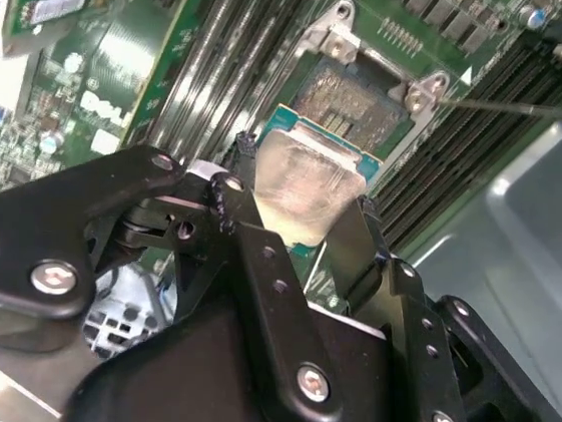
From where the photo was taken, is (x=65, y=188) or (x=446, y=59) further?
(x=446, y=59)

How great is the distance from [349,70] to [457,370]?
131mm

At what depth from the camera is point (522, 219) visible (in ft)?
0.636

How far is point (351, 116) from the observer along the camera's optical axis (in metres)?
0.193

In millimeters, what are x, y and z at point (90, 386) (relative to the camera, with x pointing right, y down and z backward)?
(-26, 24, -53)

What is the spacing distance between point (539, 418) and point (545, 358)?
0.084 meters

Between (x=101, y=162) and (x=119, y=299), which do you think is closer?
(x=101, y=162)

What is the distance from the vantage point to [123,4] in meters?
0.168

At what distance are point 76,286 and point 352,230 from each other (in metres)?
0.101

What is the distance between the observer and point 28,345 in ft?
0.186

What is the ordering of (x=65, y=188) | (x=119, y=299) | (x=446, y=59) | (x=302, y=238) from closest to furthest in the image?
(x=65, y=188) < (x=302, y=238) < (x=446, y=59) < (x=119, y=299)

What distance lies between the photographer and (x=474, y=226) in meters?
0.216

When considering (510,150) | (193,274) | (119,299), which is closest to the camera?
(193,274)

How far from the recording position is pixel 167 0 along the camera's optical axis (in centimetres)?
16.1

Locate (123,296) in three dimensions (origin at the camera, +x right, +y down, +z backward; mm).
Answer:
(-116, 63, -290)

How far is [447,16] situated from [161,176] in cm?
14.2

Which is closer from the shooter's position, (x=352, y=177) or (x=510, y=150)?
(x=352, y=177)

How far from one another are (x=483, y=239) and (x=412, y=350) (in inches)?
5.80

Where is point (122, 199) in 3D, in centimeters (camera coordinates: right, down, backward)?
(-3.4, -0.2, -8.6)

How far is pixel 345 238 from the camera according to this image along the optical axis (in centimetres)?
14.6

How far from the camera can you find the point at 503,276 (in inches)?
7.35

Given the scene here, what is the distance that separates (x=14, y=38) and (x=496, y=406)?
0.538 ft

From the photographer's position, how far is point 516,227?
7.64 inches
